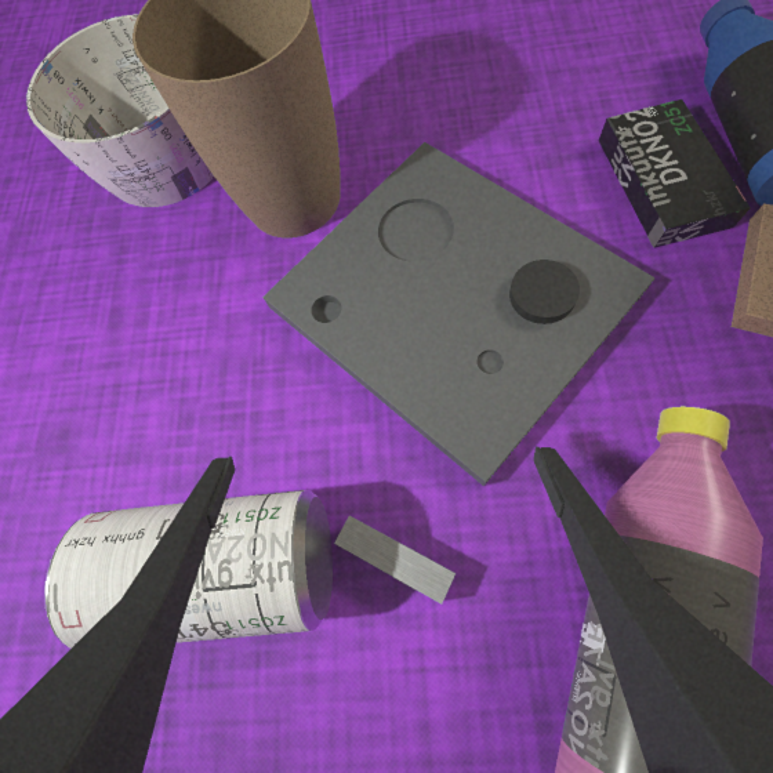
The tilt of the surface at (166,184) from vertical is 10°.
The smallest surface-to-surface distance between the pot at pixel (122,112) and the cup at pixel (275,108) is 18 mm.
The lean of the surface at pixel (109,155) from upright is 2°.
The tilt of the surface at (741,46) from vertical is 50°.
